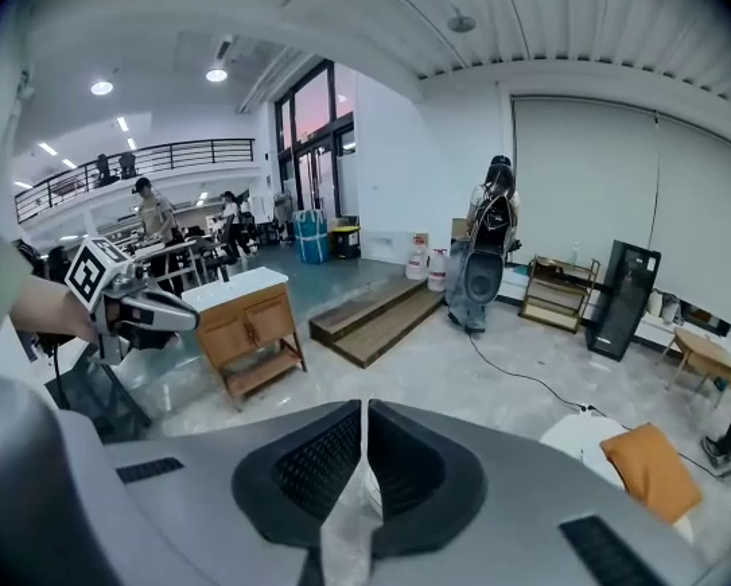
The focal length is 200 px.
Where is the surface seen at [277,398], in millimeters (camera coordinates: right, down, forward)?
(-618, 731, 1263)

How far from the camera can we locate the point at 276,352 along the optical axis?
5.084ft

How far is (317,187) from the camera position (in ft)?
15.59

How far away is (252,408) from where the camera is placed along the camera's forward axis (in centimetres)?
116.8

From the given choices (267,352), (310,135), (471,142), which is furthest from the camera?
(310,135)

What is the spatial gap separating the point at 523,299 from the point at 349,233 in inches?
109.62

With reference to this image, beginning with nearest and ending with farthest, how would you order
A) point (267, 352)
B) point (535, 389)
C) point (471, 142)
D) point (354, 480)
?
point (354, 480)
point (535, 389)
point (267, 352)
point (471, 142)

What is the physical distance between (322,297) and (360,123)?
3.10 meters

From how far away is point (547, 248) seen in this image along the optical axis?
1.92 metres

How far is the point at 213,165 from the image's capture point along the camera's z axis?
4956mm

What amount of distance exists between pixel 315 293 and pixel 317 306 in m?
0.35

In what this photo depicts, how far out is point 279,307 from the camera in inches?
47.83

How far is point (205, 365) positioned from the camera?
48.78 inches

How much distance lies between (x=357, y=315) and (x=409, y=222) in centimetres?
183.6

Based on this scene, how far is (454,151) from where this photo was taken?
7.334ft

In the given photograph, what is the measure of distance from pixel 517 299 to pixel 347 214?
358.0 centimetres

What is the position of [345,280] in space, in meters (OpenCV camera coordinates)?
(-0.253, -0.153, 2.551)

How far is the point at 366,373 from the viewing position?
146.2 centimetres

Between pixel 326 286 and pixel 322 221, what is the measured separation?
4.882 ft

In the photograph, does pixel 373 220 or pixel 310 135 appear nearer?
pixel 373 220

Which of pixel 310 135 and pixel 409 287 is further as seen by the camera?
pixel 310 135

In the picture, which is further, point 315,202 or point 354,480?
point 315,202

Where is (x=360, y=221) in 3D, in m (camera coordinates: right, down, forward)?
(-0.098, -1.302, 3.635)
